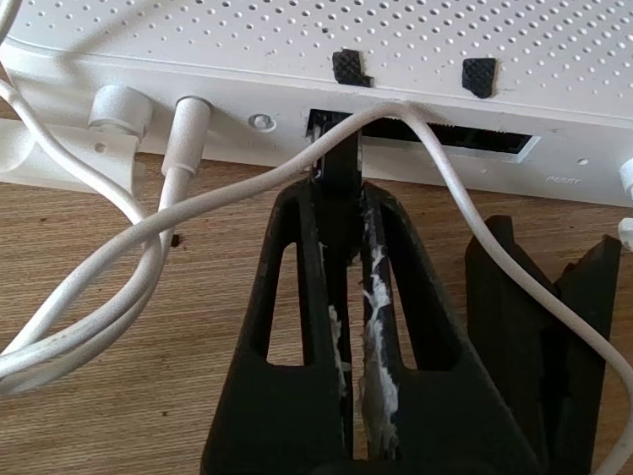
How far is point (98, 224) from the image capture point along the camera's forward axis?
15.0 centimetres

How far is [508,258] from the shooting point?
0.14 metres

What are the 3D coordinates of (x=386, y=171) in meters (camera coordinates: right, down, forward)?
(0.021, -0.020, 0.167)

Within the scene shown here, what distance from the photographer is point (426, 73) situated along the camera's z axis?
0.464 ft

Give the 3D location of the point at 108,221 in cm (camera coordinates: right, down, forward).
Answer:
(-5.9, -0.5, 15.1)

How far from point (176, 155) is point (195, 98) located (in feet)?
0.06

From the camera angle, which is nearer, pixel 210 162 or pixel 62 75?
pixel 62 75

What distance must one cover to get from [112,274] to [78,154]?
0.03 m

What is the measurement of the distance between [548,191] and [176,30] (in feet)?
0.39

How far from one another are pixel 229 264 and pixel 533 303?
0.260 feet

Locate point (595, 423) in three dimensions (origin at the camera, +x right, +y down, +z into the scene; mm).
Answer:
(63, 42, 127)

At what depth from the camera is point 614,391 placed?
0.15m

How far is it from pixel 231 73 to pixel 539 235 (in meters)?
0.10

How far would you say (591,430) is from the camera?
0.13m

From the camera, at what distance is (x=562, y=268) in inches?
6.57

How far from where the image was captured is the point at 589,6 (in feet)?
0.52

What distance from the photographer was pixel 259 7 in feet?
0.47

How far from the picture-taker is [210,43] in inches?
5.35

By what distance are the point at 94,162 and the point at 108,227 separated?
0.02m

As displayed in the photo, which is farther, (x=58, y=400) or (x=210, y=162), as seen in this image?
(x=210, y=162)
